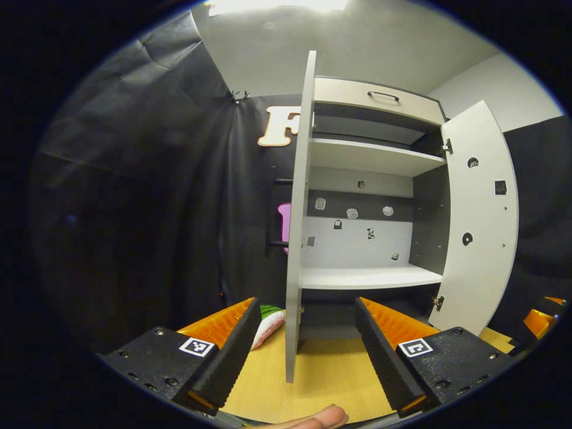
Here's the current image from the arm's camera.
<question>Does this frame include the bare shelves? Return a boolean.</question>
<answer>True</answer>
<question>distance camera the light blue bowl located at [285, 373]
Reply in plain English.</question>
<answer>I can't answer that: there isn't a light blue bowl in the photo.</answer>
